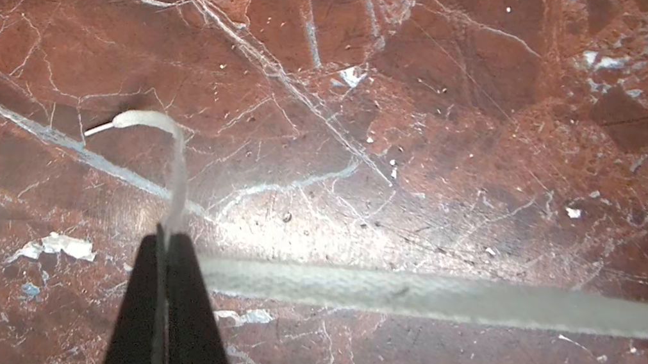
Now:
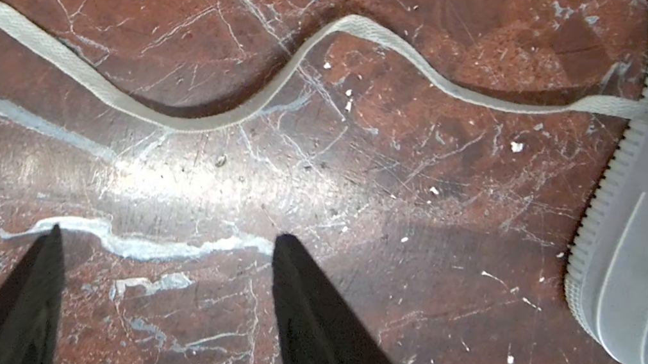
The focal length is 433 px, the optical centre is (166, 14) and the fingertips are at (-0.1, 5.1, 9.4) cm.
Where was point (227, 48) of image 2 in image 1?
[283, 127]
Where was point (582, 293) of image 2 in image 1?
out of view
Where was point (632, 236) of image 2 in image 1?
out of view
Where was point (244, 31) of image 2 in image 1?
[296, 114]
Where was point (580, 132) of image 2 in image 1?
[646, 200]
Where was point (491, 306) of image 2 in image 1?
out of view
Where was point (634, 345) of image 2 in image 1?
out of view
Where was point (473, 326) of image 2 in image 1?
out of view
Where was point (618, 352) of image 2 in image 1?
out of view
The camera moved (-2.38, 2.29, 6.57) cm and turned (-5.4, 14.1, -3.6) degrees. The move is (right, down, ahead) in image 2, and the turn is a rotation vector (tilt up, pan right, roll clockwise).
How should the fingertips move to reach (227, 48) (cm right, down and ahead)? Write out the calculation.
Same point in image 1: (283, 127)
Lens distortion: small
Corrected for the turn = (283, 127) rotated by (5.4, -14.1, 3.6) degrees = (167, 85)
Disparity in x = 167 − 227 = -60 px
Pixels from centre = 167 − 166 = 1 px
Depth = (focal length × move right − pixels from centre × move ahead) / disparity = (433 × (-2.38) − 1 × 6.57) / (-60) = (-1030.54 − 6.57) / (-60) = -1037.11 / (-60) = 17.3 cm
Right of the camera = (x − centre x) × depth / focal length = (227 − 166) × 17.3 / 433 = 2.4 cm
Down from the camera = (y − centre y) × depth / focal length = (48 − 14) × 17.3 / 433 = 1.4 cm
From the fingertips = (right, down, depth) − fingertips = (2.4, 1.4, 17.3) − (-0.1, 5.1, 9.4) = (2.5, -3.7, 7.9) cm
Between the fingers? no
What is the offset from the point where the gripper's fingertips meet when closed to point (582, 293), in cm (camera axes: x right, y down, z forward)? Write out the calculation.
Same point in image 1: out of view, so can't triangulate
Depth ≈ 20.6 cm
Right of the camera ≈ 19.9 cm
Down from the camera ≈ 12.5 cm
From the fingertips = (right, down, depth) − fingertips = (19.9, 12.5, 20.6) − (-0.1, 5.1, 9.4) = (20.0, 7.4, 11.2) cm
Between the fingers? no
